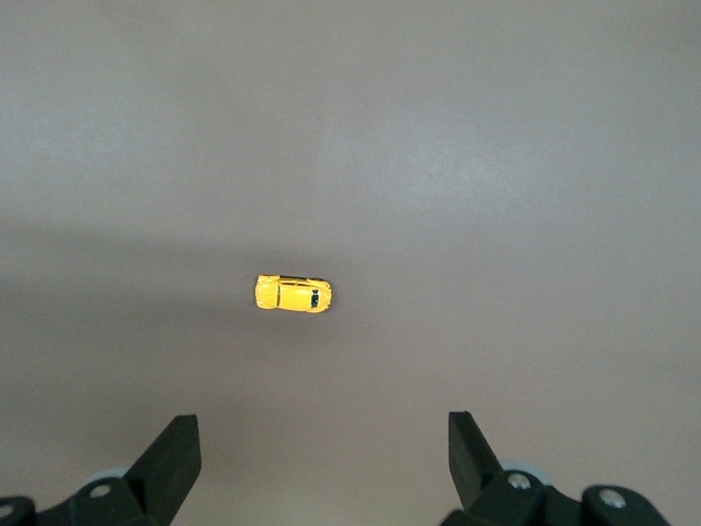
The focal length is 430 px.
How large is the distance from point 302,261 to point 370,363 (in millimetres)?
181

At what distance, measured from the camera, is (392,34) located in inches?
21.65

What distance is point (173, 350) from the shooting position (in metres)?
0.631

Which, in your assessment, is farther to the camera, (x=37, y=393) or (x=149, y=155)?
(x=37, y=393)

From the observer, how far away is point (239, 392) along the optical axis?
2.092 feet

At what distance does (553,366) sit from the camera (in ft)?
2.001

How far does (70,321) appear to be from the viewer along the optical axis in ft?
2.066

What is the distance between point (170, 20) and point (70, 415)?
1.972 ft

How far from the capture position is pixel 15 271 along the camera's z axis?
62.3 cm

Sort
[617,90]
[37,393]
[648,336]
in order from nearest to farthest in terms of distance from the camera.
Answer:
[617,90] → [648,336] → [37,393]

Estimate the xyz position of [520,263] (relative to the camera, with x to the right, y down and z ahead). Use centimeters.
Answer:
(23.3, -0.2, 58.8)

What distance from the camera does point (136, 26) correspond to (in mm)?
566

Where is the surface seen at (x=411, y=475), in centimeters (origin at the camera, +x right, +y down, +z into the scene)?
(8.8, 32.0, 64.1)

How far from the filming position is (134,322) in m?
0.626

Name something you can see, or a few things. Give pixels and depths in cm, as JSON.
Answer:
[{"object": "yellow beetle car", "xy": [292, 295], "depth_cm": 57.8}]

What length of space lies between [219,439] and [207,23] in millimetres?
597

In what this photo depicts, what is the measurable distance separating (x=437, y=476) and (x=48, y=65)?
2.659 feet
